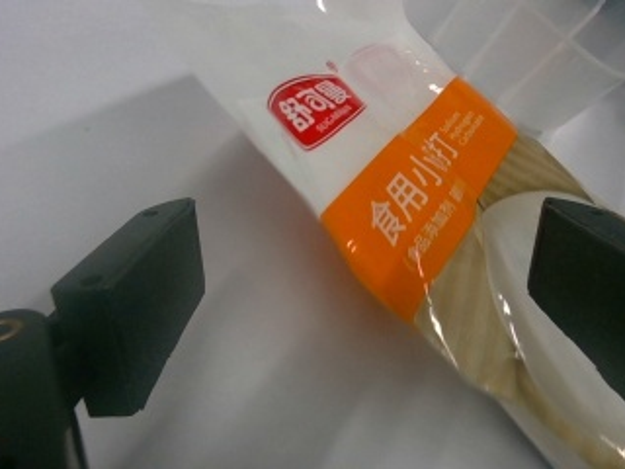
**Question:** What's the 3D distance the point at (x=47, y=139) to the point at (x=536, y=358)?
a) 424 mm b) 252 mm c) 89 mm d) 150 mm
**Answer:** d

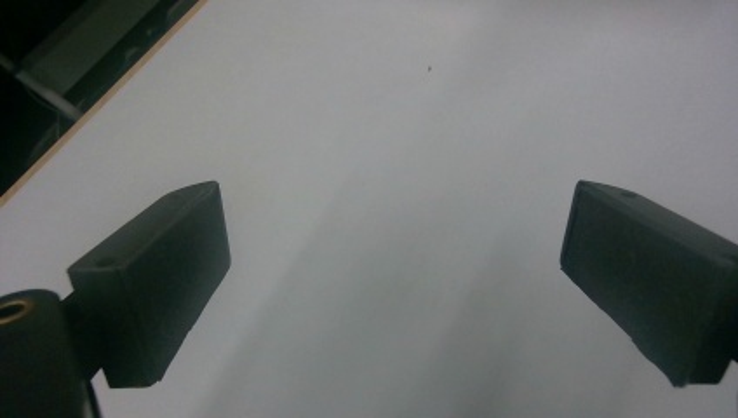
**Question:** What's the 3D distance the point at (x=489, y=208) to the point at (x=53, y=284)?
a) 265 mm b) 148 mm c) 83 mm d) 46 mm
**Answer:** a

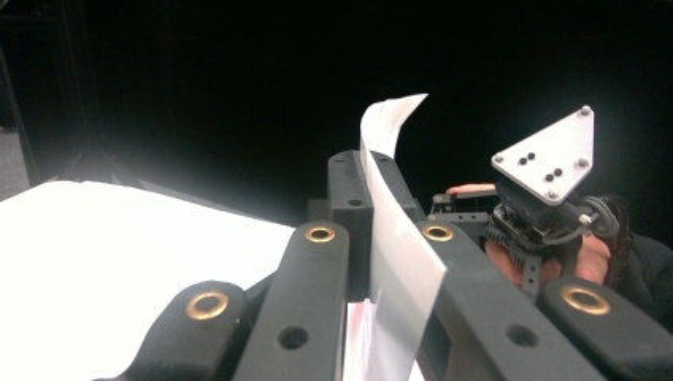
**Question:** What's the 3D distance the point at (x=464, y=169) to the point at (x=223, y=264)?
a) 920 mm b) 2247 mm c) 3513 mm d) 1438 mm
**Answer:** a

